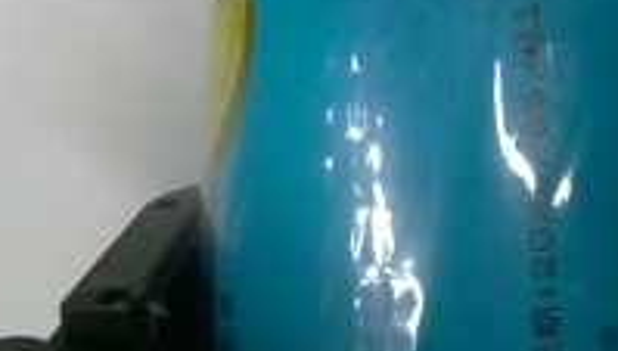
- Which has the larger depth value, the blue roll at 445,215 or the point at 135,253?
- the point at 135,253
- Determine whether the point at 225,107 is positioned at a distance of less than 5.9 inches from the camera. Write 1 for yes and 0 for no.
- 1
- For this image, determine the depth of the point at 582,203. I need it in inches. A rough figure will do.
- about 2 inches
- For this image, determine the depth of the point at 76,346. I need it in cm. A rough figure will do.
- about 7 centimeters
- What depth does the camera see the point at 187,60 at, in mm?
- about 125 millimeters
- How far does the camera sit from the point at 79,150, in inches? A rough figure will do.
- about 5 inches
